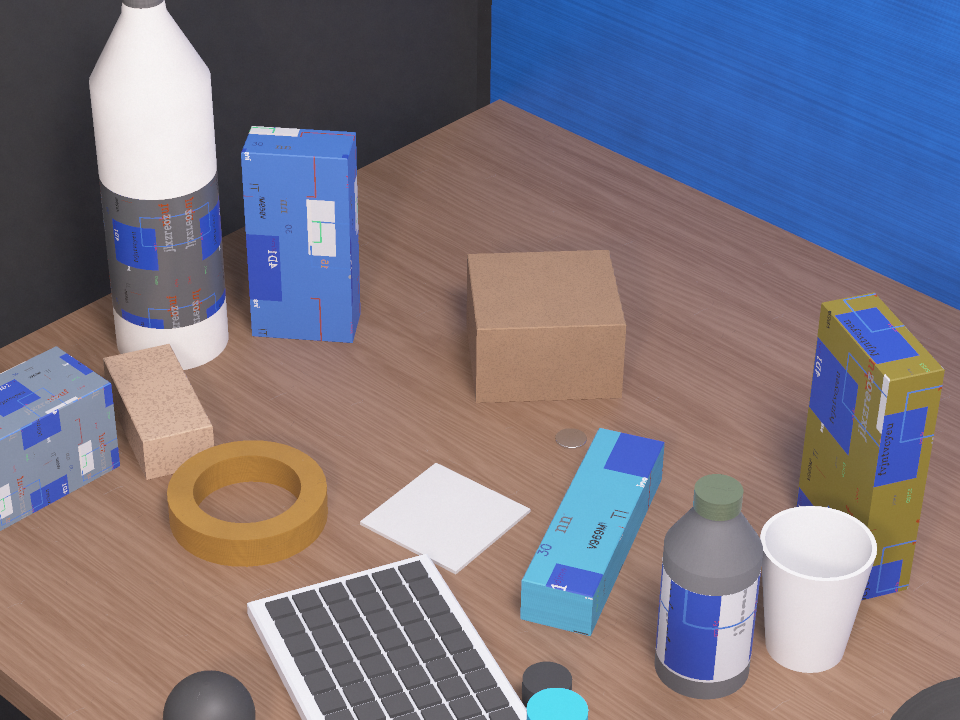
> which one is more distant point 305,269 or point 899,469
Point 305,269.
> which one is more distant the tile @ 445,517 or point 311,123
Point 311,123.
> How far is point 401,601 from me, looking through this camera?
4.7 ft.
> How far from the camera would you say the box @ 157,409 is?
5.1 ft.
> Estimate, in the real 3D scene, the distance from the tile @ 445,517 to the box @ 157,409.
0.7 ft.
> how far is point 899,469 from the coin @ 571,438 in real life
0.9 ft.
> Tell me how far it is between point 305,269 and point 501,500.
0.9 ft.
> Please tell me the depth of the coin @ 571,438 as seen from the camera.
5.2 ft.
